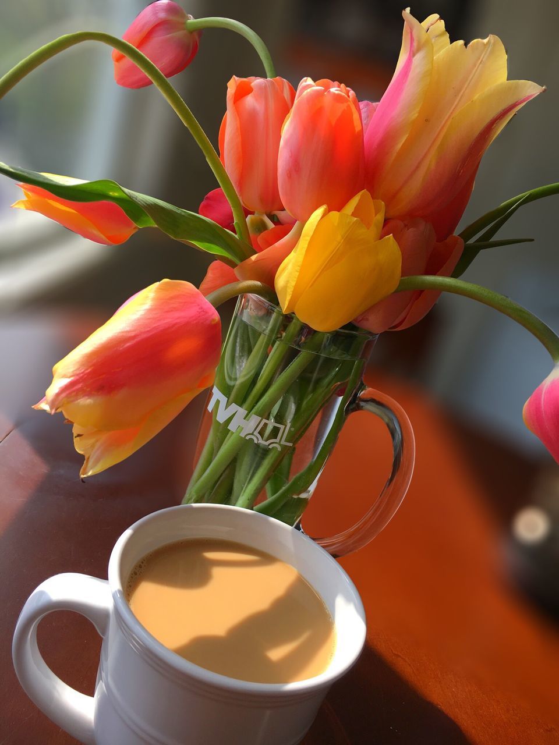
Q: Width of the glass mug vase located at (292,420) please. (in cm) Format: JSON
A: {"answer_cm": 8.8}
Q: Width of the red tulip located at (136,372) please. (in cm) Format: JSON
A: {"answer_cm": 4.2}
Q: Which is farther out, the red tulip located at (136,372) or the glass mug vase located at (292,420)? Format: JSON
A: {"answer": "glass mug vase"}
Q: The length of the red tulip located at (136,372) is what? (in cm) Format: JSON
A: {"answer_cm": 7.1}
Q: So how far away from us is the white ceramic rim located at (209,673) in this picture? (in cm) Format: JSON
A: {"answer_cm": 40.6}
Q: Longest side of the white ceramic rim located at (209,673) — how long? (in cm) Format: JSON
A: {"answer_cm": 9.4}
